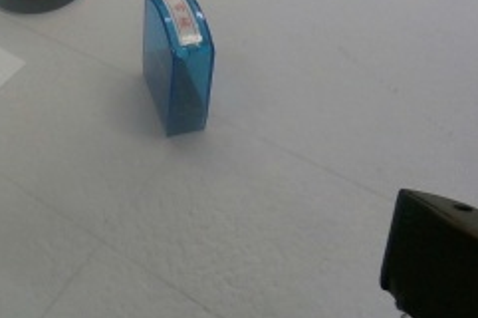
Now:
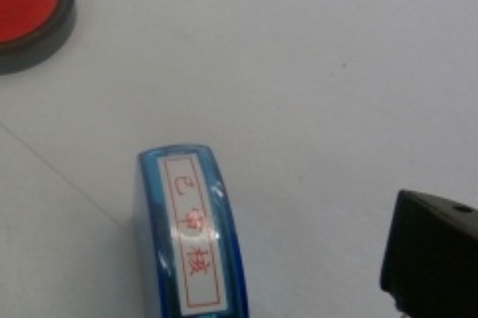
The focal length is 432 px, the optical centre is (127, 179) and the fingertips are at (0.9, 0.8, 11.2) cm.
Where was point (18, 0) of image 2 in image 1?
out of view
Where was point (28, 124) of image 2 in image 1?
[65, 36]
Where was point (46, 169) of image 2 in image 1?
[83, 57]
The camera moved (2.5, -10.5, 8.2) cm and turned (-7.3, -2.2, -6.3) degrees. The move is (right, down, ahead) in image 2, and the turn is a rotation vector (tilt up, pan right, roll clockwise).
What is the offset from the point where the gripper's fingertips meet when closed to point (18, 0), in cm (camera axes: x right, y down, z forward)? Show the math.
In image 1: out of view, so can't triangulate
Depth by eye: about 19.1 cm
Right of the camera = (x - centre x) * depth / focal length = (18 - 127) * 19.1 / 432 = -4.8 cm
Down from the camera = (y - centre y) * depth / focal length = (0 - 179) * 19.1 / 432 = -7.9 cm
Offset = (right, down, depth) - fingertips = (-4.8, -7.9, 19.1) - (0.9, 0.8, 11.2) = (-5.7, -8.7, 7.9) cm
Between the fingers? no
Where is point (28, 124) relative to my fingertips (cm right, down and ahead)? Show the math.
In image 1: (65, 36)
Lens distortion: small
Without the rotation = (65, 36) rotated by (7.3, 2.2, 6.3) degrees = (99, -33)
Shift in y = -33 - 124 = -157 px
Pixels from centre = -33 - 179 = -212 px
Depth = (focal length * move down - pixels from centre * move ahead) / shift = (432 * (-10.5) - (-212) * 8.2) / (-157) = (-4536 - (-1738.4)) / (-157) = -2797.6 / (-157) = 17.8 cm
Right of the camera = (x - centre x) * depth / focal length = (28 - 127) * 17.8 / 432 = -4.1 cm
Down from the camera = (y - centre y) * depth / focal length = (124 - 179) * 17.8 / 432 = -2.3 cm
Offset = (right, down, depth) - fingertips = (-4.1, -2.3, 17.8) - (0.9, 0.8, 11.2) = (-5.0, -3.1, 6.6) cm
Between the fingers? no
